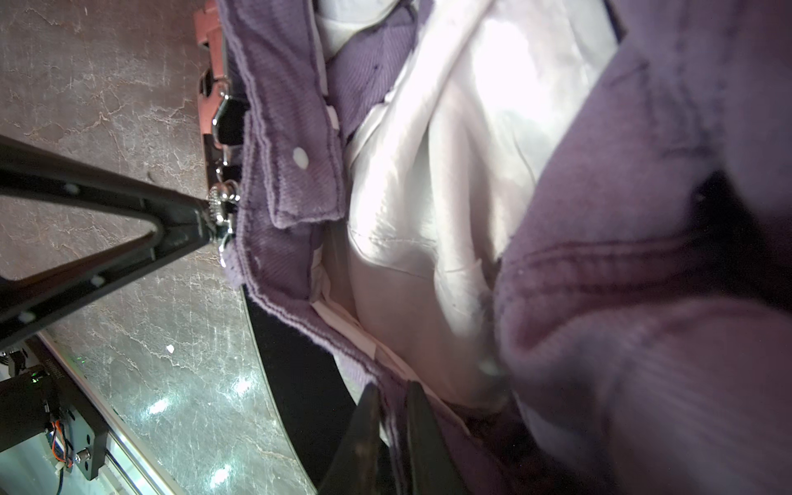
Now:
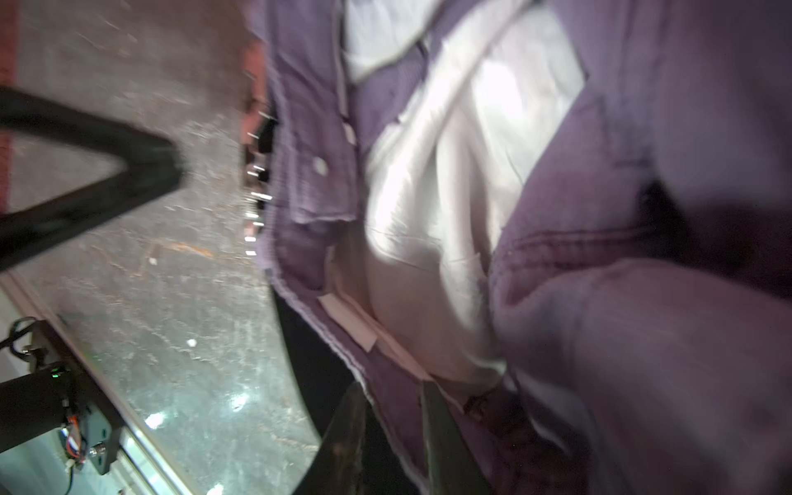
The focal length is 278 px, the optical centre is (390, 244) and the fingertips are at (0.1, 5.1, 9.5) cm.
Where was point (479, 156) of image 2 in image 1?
[481, 142]
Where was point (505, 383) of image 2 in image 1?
[508, 410]
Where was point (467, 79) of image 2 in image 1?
[465, 45]
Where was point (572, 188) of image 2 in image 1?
[602, 186]
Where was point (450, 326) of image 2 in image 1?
[446, 343]
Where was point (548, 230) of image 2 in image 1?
[570, 241]
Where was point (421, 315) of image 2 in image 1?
[414, 329]
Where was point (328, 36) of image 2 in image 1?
out of view
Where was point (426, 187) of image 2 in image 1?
[417, 180]
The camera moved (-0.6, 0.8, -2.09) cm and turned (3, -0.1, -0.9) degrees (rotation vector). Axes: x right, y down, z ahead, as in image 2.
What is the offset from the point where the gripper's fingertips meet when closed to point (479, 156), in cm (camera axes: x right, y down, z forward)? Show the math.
Same point in image 1: (481, 142)
Lens distortion: small
Corrected for the turn = (481, 142) rotated by (-3, 0.1, 0.9) degrees = (481, 160)
Shift in y = 160 − 156 = 4 px, too small to triangulate
Depth by eye ≈ 12.5 cm
Right of the camera ≈ 4.0 cm
Down from the camera ≈ -3.7 cm
From the fingertips = (right, down, depth) − fingertips = (4.0, -3.7, 12.5) − (0.1, 5.1, 9.5) = (3.9, -8.8, 3.0) cm
Between the fingers? no
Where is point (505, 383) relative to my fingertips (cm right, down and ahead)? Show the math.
Same point in image 1: (508, 410)
Lens distortion: small
Corrected for the turn = (508, 410) rotated by (-3, 0.1, 0.9) degrees = (510, 432)
Shift in y = 432 − 383 = 49 px
Pixels from centre = 432 − 244 = 188 px
Depth = (focal length × move down − pixels from centre × move ahead) ÷ shift = (278 × 0.8 − 188 × (-2.09)) ÷ 49 = (222.4 − (-392.92)) ÷ 49 = 615.32 ÷ 49 = 12.6 cm
Right of the camera ≈ 5.2 cm
Down from the camera ≈ 5.9 cm
From the fingertips = (right, down, depth) − fingertips = (5.2, 5.9, 12.6) − (0.1, 5.1, 9.5) = (5.1, 0.8, 3.1) cm
Between the fingers? no
